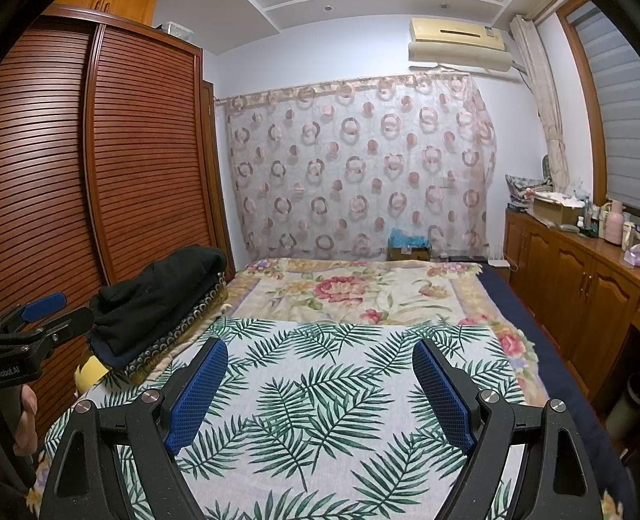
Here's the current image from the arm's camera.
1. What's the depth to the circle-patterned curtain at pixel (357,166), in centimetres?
208.2
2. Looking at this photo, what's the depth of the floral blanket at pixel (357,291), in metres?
1.268
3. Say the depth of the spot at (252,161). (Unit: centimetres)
223.3
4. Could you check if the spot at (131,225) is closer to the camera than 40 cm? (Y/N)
N.
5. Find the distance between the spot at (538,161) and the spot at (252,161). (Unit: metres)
2.516
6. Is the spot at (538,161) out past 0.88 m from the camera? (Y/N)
Y.
